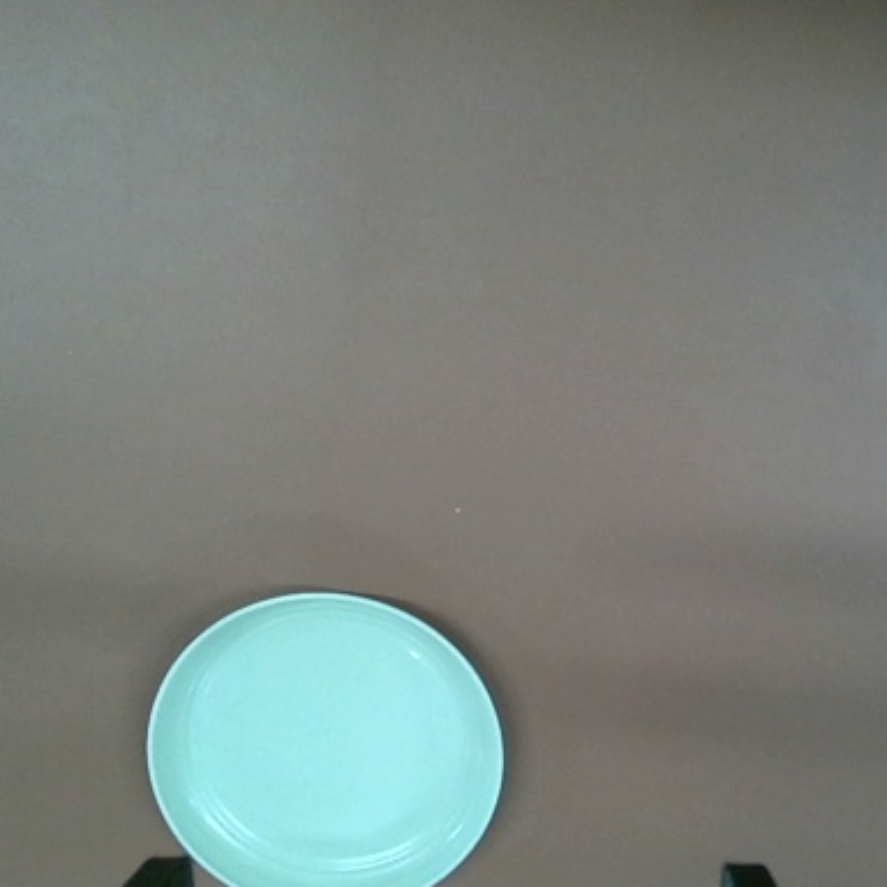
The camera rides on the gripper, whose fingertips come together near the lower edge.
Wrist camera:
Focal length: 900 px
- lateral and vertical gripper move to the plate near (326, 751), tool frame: 10.2 centimetres to the left, 9.5 centimetres down
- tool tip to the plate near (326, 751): 37.8 centimetres
